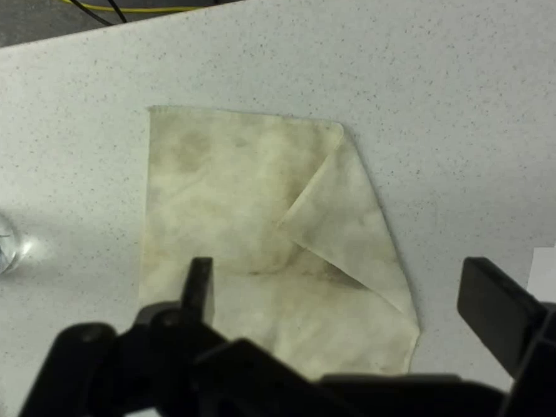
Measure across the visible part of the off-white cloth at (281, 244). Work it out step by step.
Physical size ≈ 24.0 cm
Edges: (144, 236), (395, 251)
Size in pixels = √((395 − 144)² + (251 − 236)²) = 251 px
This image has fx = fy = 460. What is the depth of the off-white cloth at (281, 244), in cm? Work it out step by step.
Depth = focal length × physical size ÷ size in pixels = 460 × 24.0 ÷ 251 = 44.0 cm
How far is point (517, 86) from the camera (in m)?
0.404
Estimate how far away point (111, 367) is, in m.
0.103
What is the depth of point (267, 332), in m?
0.464
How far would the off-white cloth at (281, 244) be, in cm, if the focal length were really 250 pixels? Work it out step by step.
Depth = focal length × physical size ÷ size in pixels = 250 × 24.0 ÷ 251 = 23.9 cm
